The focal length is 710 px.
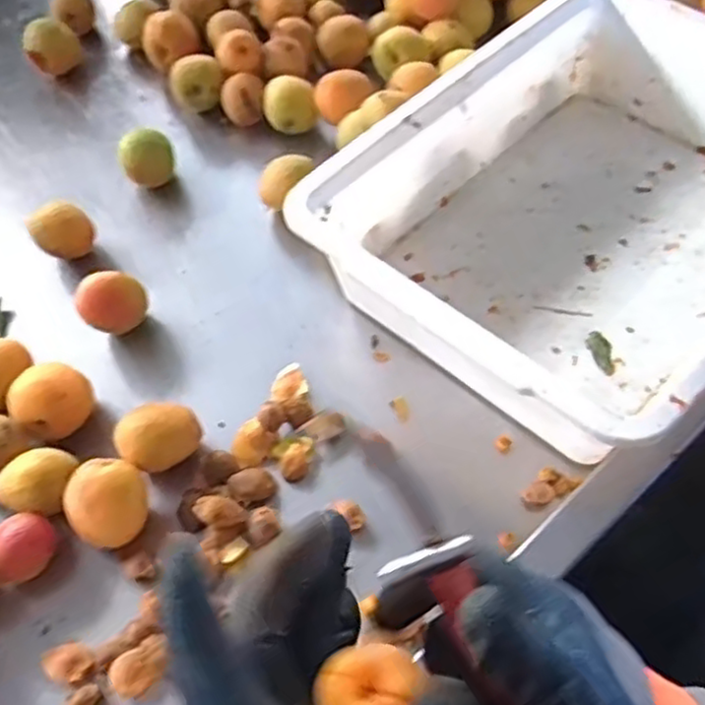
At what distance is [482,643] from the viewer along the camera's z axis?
0.757 feet

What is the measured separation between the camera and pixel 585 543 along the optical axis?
371 mm

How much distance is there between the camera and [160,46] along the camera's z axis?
0.671m

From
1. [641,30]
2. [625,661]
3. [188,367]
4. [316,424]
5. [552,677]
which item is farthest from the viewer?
[641,30]

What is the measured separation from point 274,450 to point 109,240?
0.253 meters

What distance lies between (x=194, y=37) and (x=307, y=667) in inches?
23.63

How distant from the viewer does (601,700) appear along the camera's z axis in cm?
23.6

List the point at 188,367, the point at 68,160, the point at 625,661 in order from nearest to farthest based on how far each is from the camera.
the point at 625,661 → the point at 188,367 → the point at 68,160

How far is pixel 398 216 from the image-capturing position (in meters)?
0.541

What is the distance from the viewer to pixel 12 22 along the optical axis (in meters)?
0.761

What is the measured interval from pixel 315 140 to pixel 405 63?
9.9cm

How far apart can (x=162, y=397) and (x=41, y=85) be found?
373 mm

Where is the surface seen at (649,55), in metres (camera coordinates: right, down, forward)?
(0.240, -0.237, 0.584)

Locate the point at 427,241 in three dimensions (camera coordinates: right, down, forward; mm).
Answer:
(59, -83, 554)

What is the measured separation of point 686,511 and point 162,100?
2.522 feet

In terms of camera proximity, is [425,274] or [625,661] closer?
[625,661]

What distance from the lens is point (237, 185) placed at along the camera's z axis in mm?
621

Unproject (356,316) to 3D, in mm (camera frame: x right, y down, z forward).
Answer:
(4, -25, 523)

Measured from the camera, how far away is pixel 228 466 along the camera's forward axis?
0.459m

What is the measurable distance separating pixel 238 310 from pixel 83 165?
0.729ft

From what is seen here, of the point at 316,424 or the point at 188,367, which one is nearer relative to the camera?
the point at 316,424

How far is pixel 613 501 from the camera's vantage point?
15.17 inches

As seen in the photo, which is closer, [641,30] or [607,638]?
[607,638]
